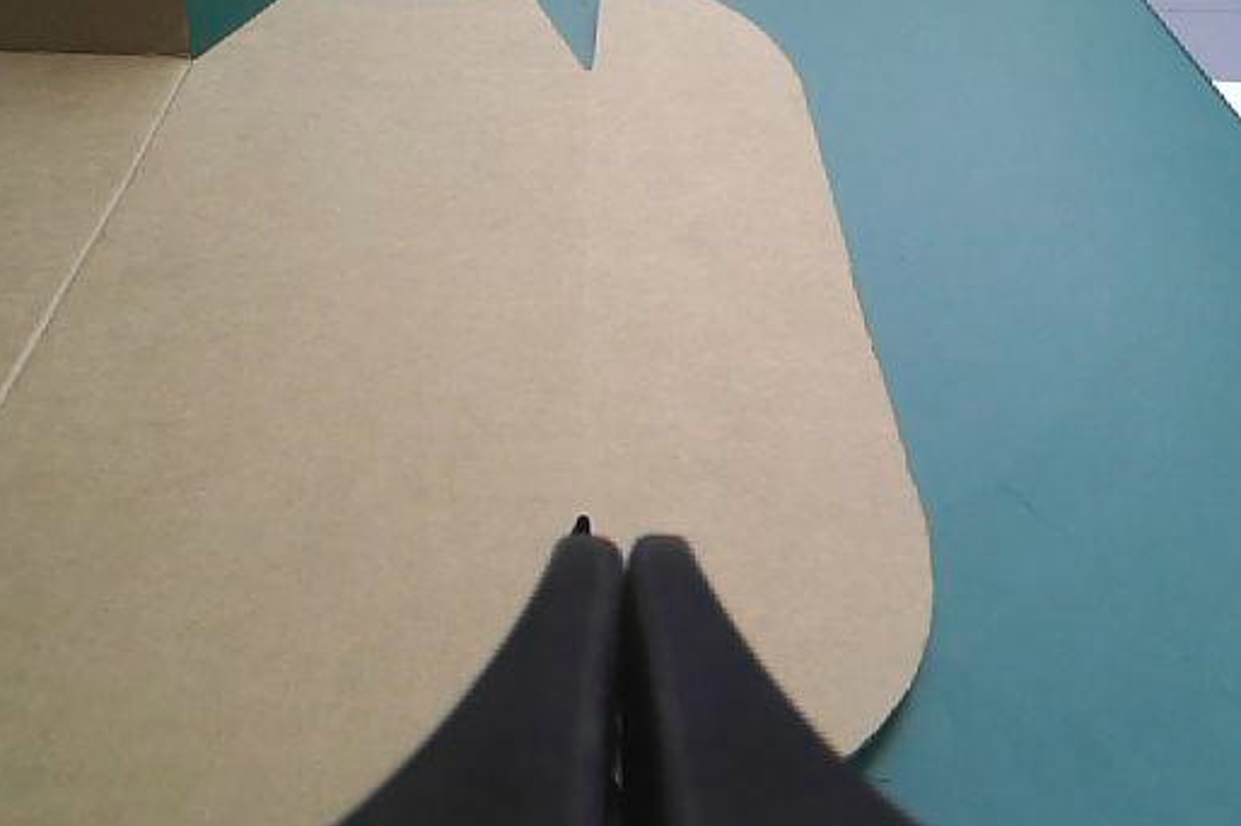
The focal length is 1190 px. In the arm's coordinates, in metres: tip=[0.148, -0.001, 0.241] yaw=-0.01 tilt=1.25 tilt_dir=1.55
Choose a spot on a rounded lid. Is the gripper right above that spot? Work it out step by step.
Rounded lid: at (416, 336)
Spot straight below the gripper: below the picture
Gap right in the picture: about -0.060 m
Gap up in the picture: about 0.230 m
Picture right, in the arm's axes = (cos(yaw), sin(yaw)) = (cos(-0.01), sin(-0.01)) = (1.000, -0.010)
Picture up, in the arm's axes = (-sin(yaw), cos(yaw)) = (0.010, 1.000)
Move = gap right * picture right + gap up * picture up = -0.060 * (1.000, -0.010) + 0.230 * (0.010, 1.000) = (-0.058, 0.231) m
Goal = tip + move = (0.148, -0.001) + (-0.058, 0.231) = (0.090, 0.230) m
Distance to move = sqrt((-0.058)^2 + 0.231^2) = 0.238 m
Lined up (within 0.02 m)? 0.238 >= 0.02, so no
